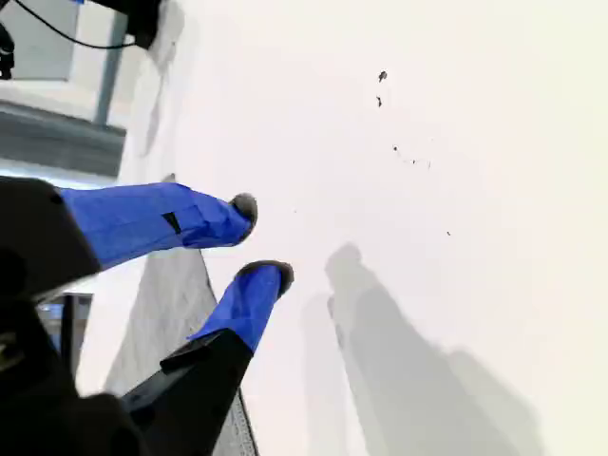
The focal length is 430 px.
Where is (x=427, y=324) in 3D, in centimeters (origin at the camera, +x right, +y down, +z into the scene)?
(3.6, 2.9, 12.8)

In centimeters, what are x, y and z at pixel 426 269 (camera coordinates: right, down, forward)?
(3.6, 1.3, 13.2)

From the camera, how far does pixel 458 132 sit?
13.1 cm

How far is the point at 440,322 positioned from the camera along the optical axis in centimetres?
12.5

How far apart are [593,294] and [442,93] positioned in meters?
0.076

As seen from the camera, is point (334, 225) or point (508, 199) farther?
point (334, 225)

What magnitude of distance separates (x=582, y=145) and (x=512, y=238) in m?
0.027

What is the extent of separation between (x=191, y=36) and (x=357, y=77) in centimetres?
33.1

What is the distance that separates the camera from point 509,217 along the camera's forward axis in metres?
0.113

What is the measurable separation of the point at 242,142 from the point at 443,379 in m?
0.199

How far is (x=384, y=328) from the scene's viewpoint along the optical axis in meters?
0.141

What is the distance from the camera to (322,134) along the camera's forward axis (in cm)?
19.5

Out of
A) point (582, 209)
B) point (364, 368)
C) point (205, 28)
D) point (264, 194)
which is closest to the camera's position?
point (582, 209)

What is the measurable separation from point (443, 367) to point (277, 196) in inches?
4.90

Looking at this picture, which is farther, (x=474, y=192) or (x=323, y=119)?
(x=323, y=119)

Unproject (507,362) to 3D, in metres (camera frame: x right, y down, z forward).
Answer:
(0.050, 0.034, 0.108)

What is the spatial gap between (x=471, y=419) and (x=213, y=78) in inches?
12.67

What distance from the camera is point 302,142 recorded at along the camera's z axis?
208 millimetres

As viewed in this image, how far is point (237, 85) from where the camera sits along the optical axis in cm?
30.5

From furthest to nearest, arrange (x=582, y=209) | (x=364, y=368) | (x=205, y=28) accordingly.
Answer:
(x=205, y=28) → (x=364, y=368) → (x=582, y=209)

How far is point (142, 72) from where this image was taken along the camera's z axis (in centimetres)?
68.3

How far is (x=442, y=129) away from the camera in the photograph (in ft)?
0.449
